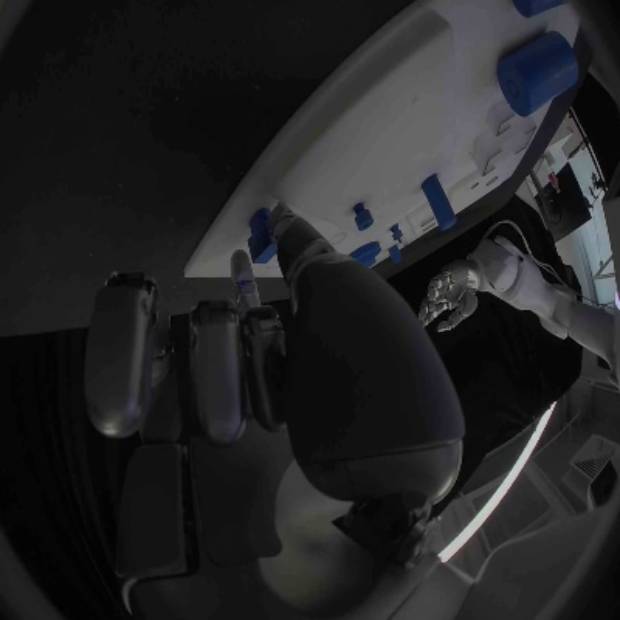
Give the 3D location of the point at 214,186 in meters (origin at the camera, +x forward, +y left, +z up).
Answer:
(0.107, 0.056, 0.058)

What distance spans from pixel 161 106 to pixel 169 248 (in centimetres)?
9.8

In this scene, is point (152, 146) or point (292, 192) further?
point (292, 192)

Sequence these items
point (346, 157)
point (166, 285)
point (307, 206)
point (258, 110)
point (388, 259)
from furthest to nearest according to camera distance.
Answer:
1. point (388, 259)
2. point (166, 285)
3. point (307, 206)
4. point (346, 157)
5. point (258, 110)

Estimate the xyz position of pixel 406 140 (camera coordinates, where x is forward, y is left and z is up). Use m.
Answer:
(0.101, -0.059, 0.079)

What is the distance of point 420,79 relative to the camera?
0.212 ft

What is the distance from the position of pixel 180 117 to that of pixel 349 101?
0.244 feet

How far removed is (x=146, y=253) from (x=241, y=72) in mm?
123

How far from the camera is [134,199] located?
0.269ft

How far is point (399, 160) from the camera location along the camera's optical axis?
117 mm

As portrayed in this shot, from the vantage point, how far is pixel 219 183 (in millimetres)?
106

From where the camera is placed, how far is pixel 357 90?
0.070 metres

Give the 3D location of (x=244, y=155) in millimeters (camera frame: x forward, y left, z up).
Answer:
(97, 35, 67)

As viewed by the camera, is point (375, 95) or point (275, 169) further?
point (275, 169)

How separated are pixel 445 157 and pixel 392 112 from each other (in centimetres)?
8.5

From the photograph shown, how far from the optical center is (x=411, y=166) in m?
0.127

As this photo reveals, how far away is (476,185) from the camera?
218 millimetres

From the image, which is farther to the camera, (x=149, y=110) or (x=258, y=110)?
(x=258, y=110)

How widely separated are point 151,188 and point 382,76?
0.121 metres

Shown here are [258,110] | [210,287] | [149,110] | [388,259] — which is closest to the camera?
[149,110]

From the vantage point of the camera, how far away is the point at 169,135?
0.066 metres

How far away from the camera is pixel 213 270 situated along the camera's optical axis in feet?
0.597
